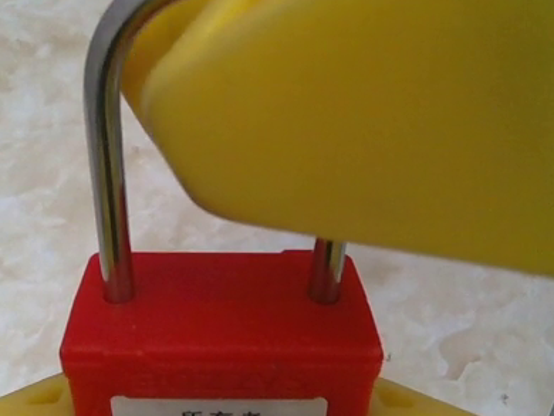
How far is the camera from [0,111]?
423mm

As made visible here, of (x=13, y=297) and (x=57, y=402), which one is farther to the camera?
(x=13, y=297)

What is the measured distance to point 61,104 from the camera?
0.441 m

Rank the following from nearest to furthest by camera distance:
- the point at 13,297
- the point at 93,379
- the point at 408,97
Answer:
the point at 408,97, the point at 93,379, the point at 13,297

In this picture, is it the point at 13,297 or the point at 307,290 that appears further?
the point at 13,297

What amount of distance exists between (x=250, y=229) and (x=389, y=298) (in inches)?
4.58

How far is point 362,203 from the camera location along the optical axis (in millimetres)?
50

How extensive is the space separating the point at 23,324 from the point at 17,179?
0.113 meters

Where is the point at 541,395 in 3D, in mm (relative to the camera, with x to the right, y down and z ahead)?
(189, 135, 424)

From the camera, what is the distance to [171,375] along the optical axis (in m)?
0.066

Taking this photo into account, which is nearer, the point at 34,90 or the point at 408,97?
the point at 408,97

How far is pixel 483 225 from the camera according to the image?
0.047 meters

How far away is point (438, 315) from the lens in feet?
1.423

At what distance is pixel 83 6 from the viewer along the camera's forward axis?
0.500 m

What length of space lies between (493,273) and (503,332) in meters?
0.049

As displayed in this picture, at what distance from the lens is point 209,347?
6.6 centimetres

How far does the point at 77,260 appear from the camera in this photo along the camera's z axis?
1.249 ft

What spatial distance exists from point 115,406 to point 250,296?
22 mm

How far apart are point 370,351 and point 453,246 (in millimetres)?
24

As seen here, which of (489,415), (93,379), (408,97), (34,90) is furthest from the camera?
(34,90)

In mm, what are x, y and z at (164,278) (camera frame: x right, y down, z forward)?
(-16, 10, 76)

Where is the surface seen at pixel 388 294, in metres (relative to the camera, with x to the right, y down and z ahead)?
(0.083, 0.065, 0.432)
